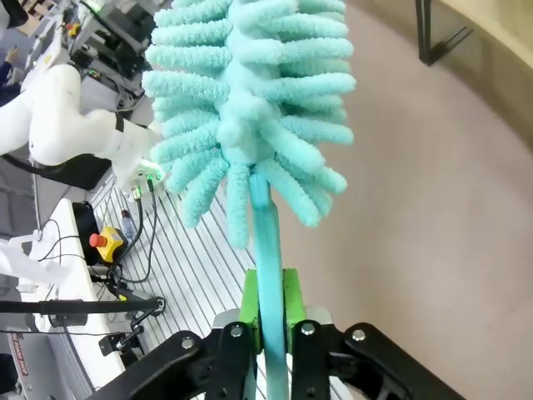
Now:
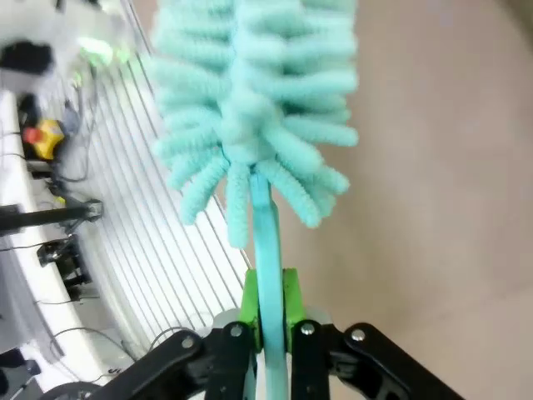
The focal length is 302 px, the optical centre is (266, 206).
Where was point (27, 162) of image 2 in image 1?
[90, 266]
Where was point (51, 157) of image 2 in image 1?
[111, 260]
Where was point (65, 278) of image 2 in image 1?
[127, 367]
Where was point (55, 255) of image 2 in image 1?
[118, 345]
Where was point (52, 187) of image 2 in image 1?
[113, 287]
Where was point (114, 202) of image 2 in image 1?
[176, 299]
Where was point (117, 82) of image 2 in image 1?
[173, 196]
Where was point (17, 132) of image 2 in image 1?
[76, 235]
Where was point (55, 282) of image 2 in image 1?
[118, 369]
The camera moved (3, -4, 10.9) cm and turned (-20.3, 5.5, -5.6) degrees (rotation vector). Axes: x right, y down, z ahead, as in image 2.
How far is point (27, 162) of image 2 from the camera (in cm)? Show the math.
Same point in image 1: (90, 266)
Lens distortion: too large to triangulate
Depth ≈ 61.9 cm
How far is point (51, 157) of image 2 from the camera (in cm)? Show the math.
Same point in image 1: (111, 260)
Lens distortion: too large to triangulate
Depth ≈ 63.8 cm
